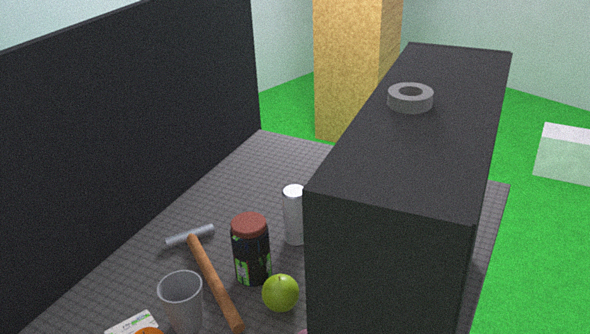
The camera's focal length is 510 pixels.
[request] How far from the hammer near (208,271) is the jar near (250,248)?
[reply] about 13 centimetres
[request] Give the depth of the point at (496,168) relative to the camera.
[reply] about 267 centimetres
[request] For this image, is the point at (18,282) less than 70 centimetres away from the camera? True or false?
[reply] false
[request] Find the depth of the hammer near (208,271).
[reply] about 103 centimetres
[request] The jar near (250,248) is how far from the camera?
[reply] about 96 centimetres
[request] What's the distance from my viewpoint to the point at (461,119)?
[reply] about 64 centimetres
